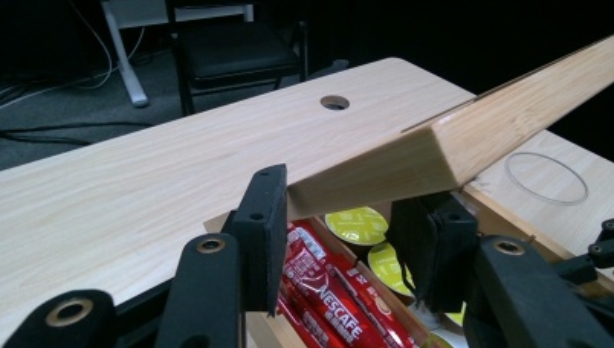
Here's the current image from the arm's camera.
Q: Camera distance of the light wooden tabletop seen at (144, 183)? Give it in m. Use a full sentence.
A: In this image, the depth of the light wooden tabletop seen at (144, 183) is roughly 0.394 meters.
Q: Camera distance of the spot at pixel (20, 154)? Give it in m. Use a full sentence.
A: In this image, the depth of the spot at pixel (20, 154) is roughly 1.351 meters.
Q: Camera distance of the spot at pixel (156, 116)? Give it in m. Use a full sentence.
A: In this image, the depth of the spot at pixel (156, 116) is roughly 1.631 meters.
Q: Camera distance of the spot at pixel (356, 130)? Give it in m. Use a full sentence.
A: In this image, the depth of the spot at pixel (356, 130) is roughly 0.504 meters.
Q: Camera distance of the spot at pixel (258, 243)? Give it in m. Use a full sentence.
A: In this image, the depth of the spot at pixel (258, 243) is roughly 0.076 meters.
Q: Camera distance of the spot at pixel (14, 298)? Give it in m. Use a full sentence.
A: In this image, the depth of the spot at pixel (14, 298) is roughly 0.285 meters.
